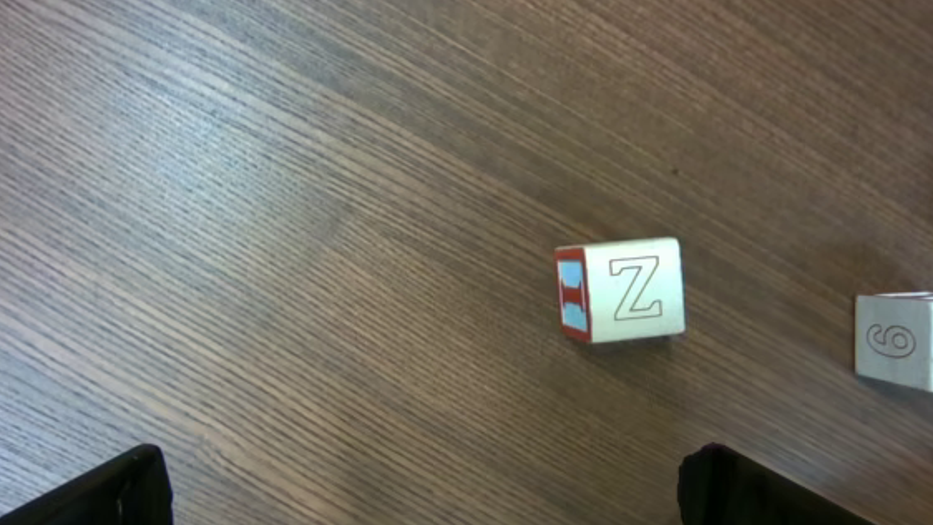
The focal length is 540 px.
Before grasping the pale cube at (620,276), what lateral and vertical alignment move is needed?
=> Translate 5.6 cm to the right and 0.2 cm up.
what's the forward distance to the pale cube at (620,276) from the fingertips along the approach axis
=> Approximately 7.7 cm.
